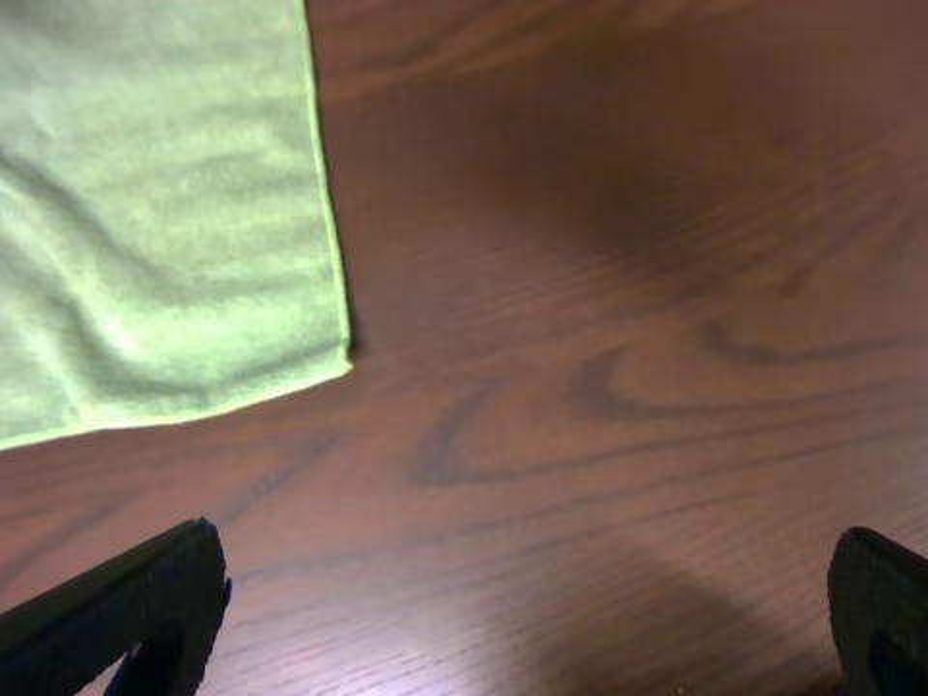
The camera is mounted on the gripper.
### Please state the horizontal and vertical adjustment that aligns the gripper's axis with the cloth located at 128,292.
8.2 inches left, 1.6 inches down

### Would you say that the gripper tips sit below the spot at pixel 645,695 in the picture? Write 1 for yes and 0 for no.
0

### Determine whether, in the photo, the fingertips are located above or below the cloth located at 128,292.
below

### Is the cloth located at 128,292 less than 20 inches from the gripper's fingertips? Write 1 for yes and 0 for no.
1

